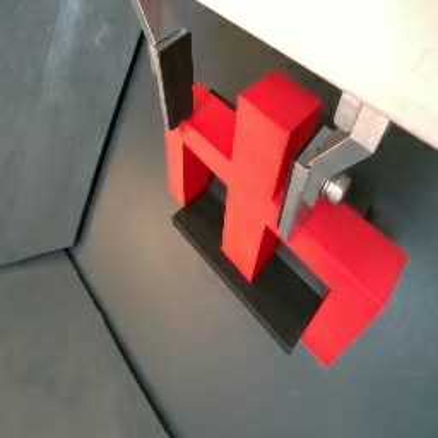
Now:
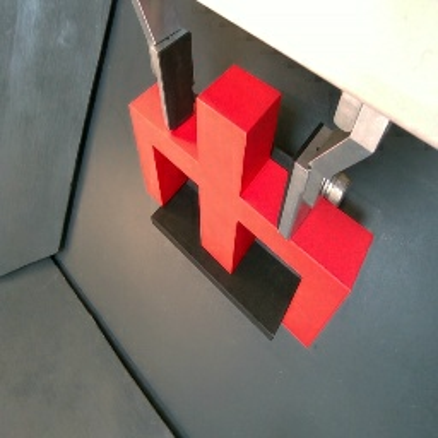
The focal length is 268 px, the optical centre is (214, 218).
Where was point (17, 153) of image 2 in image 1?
[44, 142]
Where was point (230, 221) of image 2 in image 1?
[256, 225]
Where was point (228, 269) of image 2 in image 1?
[248, 276]
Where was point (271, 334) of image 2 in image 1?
[289, 348]
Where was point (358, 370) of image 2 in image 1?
[378, 399]
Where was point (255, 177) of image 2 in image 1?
hidden
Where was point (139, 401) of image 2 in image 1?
[142, 406]
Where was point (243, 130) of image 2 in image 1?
[286, 131]
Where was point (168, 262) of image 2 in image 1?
[184, 266]
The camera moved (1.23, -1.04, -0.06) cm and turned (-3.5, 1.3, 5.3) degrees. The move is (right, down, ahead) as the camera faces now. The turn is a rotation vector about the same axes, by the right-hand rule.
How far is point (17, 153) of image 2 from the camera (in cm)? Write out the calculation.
Same point in image 1: (44, 142)
Lens distortion: small, but non-square pixels can throw off triangulation
Depth ≈ 30.2 cm
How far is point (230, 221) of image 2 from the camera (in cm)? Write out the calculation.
Same point in image 1: (256, 225)
Lens distortion: small
With the camera's turn undone = (256, 225) rotated by (3.5, -1.3, -5.3) degrees = (250, 205)
Parallax in x = 250 − 230 = 20 px
Pixels from centre = 250 − 214 = 36 px
Depth = (focal length × move right − pixels from centre × move ahead) ÷ parallax = (268 × 1.23 − 36 × (-0.06)) ÷ 20 = (329.64 − (-2.16)) ÷ 20 = 331.8 ÷ 20 = 16.6 cm
